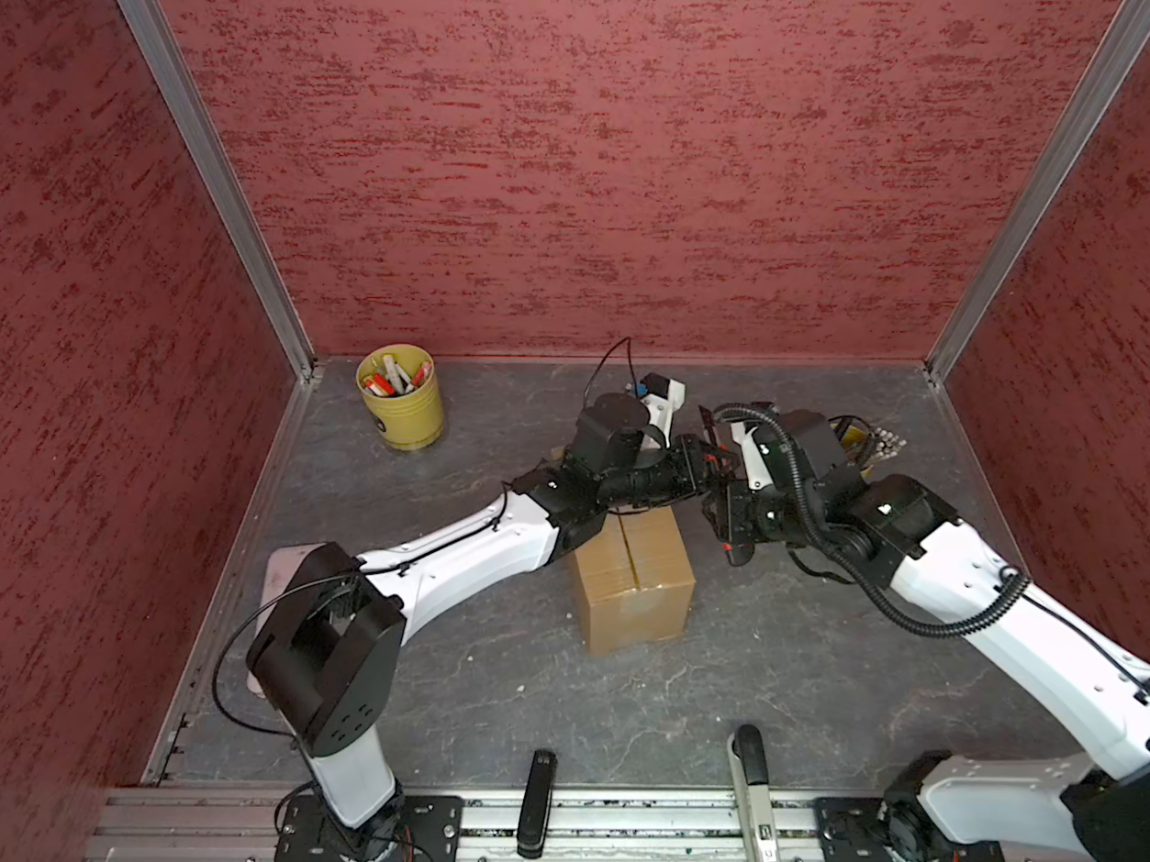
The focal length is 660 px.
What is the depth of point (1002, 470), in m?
1.09
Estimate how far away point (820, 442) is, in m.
0.57
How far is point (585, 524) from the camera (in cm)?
63.5
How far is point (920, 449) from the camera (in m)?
1.11
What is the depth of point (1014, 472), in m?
1.07
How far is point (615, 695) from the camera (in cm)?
85.8
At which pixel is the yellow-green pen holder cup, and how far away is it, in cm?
(409, 415), 100.2 cm
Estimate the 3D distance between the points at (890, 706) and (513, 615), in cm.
50.9
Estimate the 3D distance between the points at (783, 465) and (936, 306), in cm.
77.7
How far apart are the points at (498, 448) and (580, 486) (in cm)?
46.8
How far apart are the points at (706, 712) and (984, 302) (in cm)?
82.7
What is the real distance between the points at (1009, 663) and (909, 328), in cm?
86.5
